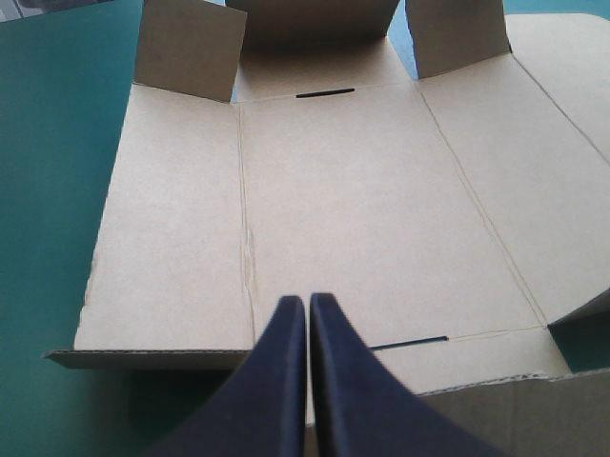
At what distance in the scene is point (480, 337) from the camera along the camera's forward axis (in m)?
0.285

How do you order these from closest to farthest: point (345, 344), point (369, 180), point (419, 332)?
1. point (345, 344)
2. point (419, 332)
3. point (369, 180)

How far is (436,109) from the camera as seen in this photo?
44.9cm

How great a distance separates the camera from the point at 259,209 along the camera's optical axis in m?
0.372

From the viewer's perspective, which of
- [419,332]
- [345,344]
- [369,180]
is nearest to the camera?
[345,344]

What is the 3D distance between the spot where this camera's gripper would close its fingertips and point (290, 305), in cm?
1.5

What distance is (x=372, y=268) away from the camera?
0.325 meters

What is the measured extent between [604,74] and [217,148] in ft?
1.258

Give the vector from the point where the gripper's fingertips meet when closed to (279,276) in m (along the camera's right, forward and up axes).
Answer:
(-0.017, 0.206, -0.018)

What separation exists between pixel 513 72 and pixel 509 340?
0.307 metres

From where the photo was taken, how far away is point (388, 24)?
0.527m

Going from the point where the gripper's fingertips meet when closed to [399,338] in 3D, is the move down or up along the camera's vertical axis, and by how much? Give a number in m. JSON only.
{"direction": "down", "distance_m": 0.050}

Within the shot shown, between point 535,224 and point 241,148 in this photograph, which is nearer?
point 535,224

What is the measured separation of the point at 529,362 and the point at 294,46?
411 millimetres

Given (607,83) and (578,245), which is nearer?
(578,245)

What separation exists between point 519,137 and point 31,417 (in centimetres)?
41.1

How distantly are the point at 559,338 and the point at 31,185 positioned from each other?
1.375ft

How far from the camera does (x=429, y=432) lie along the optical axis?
0.204ft

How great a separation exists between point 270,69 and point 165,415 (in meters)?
0.373

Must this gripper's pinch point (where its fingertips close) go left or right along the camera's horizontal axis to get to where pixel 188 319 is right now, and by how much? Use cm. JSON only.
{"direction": "left", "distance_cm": 7.4}

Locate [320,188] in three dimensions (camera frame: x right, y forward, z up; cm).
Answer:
(1.6, 38.4, 1.4)

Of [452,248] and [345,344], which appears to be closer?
[345,344]

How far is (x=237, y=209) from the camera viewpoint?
37.4 cm

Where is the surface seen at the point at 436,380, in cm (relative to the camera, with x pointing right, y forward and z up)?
(7.6, 26.9, -10.0)

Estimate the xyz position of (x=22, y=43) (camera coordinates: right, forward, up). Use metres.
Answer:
(-0.354, 0.605, 0.206)

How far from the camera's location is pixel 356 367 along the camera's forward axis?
82 millimetres

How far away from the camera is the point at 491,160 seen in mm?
393
